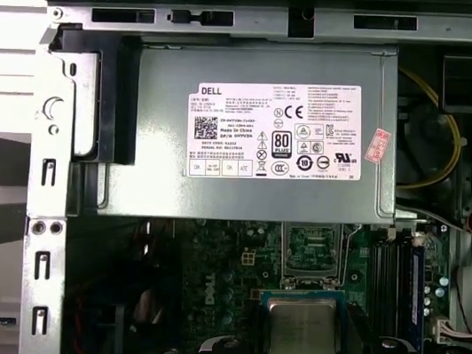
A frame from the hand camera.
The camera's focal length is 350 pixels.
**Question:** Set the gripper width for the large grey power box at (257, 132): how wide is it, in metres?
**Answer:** 0.079 m

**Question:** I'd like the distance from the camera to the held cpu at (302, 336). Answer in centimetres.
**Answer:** 15.3 cm

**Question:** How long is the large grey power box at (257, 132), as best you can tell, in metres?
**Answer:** 0.116 m

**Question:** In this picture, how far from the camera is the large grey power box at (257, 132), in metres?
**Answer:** 0.157 m

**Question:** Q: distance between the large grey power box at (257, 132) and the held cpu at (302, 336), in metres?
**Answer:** 0.092 m

